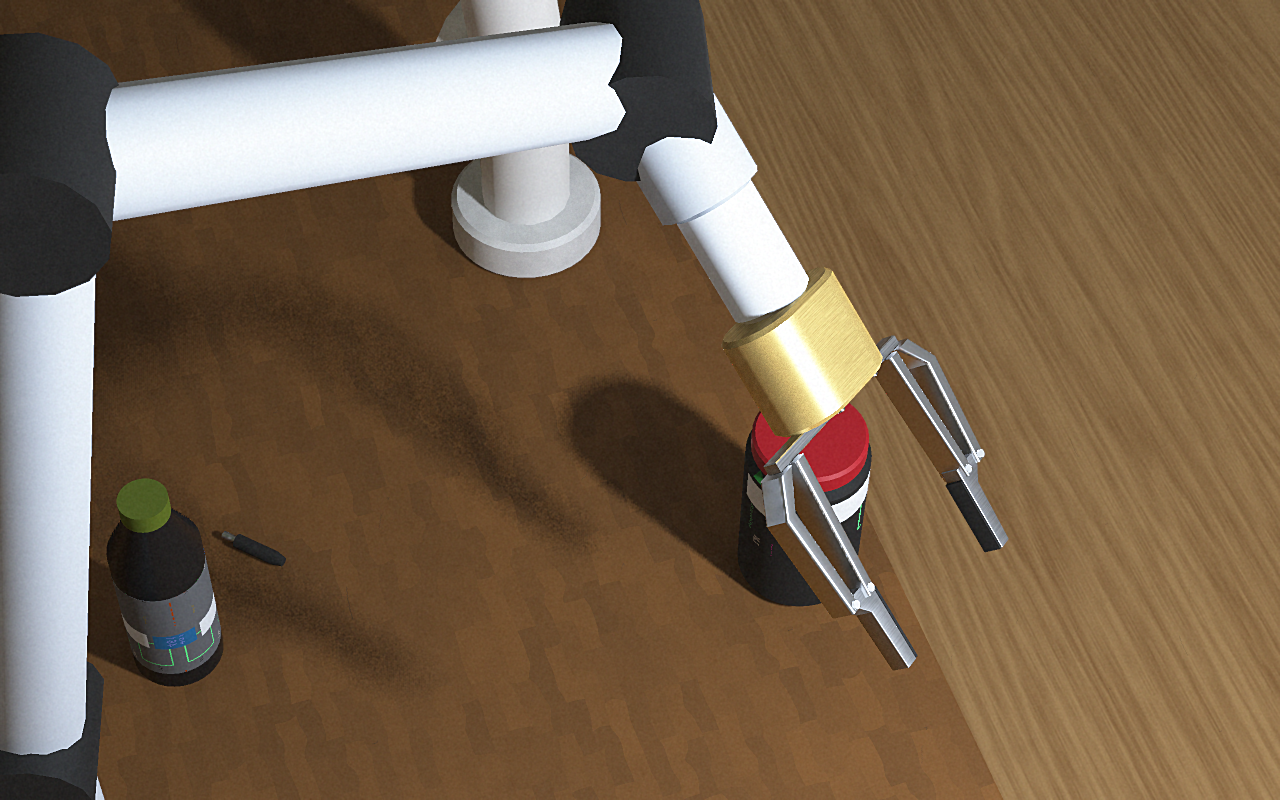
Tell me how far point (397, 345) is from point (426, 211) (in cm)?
12.9

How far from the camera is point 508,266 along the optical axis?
1755 mm

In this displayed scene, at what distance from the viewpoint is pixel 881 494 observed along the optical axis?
244.9 centimetres

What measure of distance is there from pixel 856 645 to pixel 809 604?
0.04 metres

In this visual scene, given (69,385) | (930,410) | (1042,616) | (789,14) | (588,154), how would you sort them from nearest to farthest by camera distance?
(69,385) < (588,154) < (930,410) < (1042,616) < (789,14)

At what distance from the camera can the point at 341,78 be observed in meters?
1.05

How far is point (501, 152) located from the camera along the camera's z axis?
1.14 m

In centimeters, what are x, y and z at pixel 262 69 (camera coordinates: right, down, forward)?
(-15.9, -13.9, 104.1)

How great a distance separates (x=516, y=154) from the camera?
1.70m

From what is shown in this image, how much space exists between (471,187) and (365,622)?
35.7 centimetres

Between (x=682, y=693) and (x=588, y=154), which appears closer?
(x=588, y=154)

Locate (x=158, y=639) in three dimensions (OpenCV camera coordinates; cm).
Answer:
(-29.4, 14.6, 150.8)

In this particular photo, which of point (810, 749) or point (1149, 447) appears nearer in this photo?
point (810, 749)

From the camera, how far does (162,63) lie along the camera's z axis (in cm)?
190.2

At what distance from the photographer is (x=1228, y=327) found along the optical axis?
259.1 cm

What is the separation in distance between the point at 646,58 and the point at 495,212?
608 millimetres

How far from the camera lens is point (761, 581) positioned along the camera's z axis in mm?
1581
